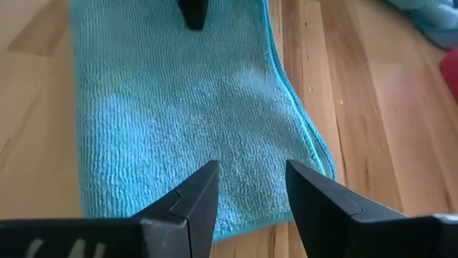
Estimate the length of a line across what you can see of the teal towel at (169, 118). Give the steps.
Actual span ≈ 16.1 cm
Endpoints: (77, 123), (305, 111)
Apparent span = √((305 - 77)² + (123 - 111)²) = 228 px
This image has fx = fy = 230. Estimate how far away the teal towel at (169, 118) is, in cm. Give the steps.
Depth = focal length · actual span / apparent span = 230 · 16.1 / 228 = 16.2 cm
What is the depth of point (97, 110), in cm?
15.5
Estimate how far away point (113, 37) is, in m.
0.183
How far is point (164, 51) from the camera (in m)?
0.186
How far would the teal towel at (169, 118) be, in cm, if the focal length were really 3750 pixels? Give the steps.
Depth = focal length · actual span / apparent span = 3750 · 16.1 / 228 = 264.8 cm
